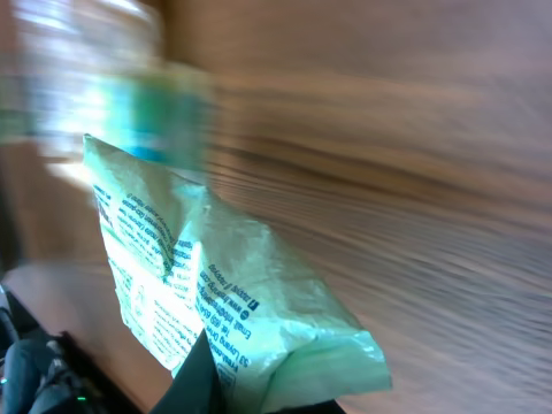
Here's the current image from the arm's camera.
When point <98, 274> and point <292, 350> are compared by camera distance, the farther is point <98, 274>.
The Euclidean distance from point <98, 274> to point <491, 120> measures 0.398 metres.
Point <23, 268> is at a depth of 0.654 metres.
